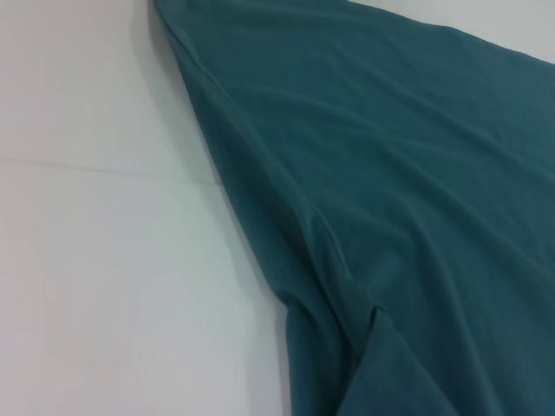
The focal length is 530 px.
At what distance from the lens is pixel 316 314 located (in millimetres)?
252

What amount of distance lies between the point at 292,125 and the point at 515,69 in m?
0.326

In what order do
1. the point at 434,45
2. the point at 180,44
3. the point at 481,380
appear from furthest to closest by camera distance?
the point at 434,45 > the point at 180,44 > the point at 481,380

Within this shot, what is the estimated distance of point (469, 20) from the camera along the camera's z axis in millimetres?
635

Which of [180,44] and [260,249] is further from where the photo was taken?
[180,44]

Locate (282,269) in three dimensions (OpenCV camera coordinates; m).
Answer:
(0.006, 0.029, 0.268)

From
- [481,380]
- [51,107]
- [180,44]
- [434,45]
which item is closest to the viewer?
[481,380]

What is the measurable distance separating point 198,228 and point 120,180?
0.164 feet

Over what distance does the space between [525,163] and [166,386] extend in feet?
1.119

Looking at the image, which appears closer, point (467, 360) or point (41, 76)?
point (467, 360)

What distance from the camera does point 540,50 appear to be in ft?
2.088

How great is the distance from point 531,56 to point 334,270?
1.551 ft

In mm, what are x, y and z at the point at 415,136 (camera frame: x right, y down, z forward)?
(110, -57, 403)

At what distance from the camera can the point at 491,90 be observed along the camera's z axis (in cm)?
50.5

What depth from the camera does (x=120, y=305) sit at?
0.232m

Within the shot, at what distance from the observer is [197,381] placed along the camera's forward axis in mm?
218

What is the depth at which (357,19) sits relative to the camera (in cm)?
52.7

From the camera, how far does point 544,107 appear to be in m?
0.518

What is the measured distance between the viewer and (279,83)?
0.398m

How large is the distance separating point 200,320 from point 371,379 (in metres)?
0.080

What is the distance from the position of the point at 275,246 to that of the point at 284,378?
71 mm

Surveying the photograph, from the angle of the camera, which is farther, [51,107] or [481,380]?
[51,107]

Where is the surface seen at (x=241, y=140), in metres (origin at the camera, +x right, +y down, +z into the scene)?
(-0.019, -0.044, 0.330)
